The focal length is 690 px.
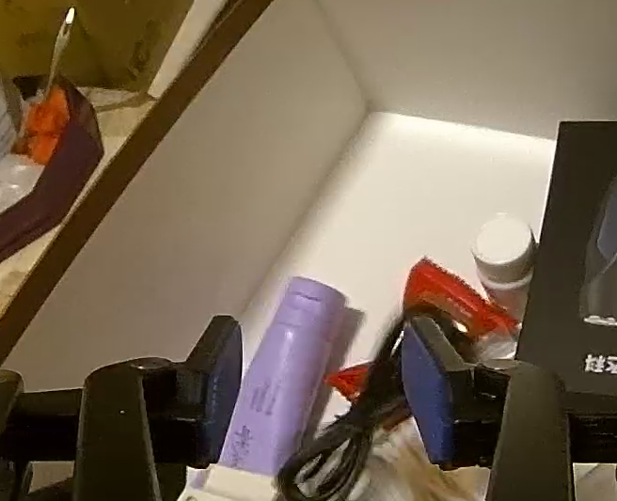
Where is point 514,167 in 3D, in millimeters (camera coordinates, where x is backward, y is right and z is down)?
(-332, 100, -39)

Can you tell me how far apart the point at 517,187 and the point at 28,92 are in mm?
929

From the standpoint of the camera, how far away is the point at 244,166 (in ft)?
1.06

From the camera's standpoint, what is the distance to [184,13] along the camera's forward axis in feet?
3.94

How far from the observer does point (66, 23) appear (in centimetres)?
95.8

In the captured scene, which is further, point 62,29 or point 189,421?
point 62,29

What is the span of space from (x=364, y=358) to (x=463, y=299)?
0.196 feet

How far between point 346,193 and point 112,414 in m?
0.29

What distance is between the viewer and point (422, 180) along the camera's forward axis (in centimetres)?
35.2

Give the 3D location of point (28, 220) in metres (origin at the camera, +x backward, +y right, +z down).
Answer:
(-0.902, -0.378, -0.034)

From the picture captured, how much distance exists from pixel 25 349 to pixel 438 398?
196mm

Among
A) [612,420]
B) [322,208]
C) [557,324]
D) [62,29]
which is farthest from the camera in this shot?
[62,29]

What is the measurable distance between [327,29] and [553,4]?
0.407 ft

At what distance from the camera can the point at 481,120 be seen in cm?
34.5

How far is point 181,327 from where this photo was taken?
12.36 inches

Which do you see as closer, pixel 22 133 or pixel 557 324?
pixel 557 324

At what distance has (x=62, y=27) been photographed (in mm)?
959

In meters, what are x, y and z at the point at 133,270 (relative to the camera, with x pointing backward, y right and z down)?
(-0.284, -0.072, 0.009)

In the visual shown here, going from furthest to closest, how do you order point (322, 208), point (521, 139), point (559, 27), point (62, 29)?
point (62, 29) → point (322, 208) → point (521, 139) → point (559, 27)

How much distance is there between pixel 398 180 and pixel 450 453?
27.1 cm

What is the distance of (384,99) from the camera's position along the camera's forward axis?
0.37 meters

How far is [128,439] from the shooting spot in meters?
0.08

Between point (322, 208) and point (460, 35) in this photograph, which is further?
point (322, 208)
